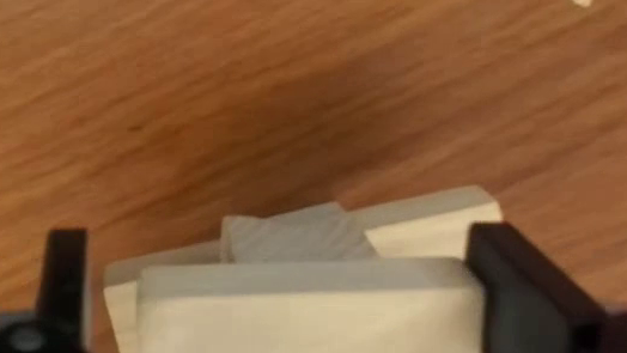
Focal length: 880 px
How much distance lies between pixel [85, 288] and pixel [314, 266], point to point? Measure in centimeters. ~4.6 centimeters
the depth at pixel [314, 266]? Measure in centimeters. It's roughly 16.2 centimeters from the lens.
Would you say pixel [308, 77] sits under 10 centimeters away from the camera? Nope.
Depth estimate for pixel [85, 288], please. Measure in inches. It's roughly 5.2 inches from the lens.
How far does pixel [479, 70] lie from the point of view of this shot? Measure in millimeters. 232 millimeters.
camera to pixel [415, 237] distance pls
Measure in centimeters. Roughly 19.1 centimeters from the viewpoint.
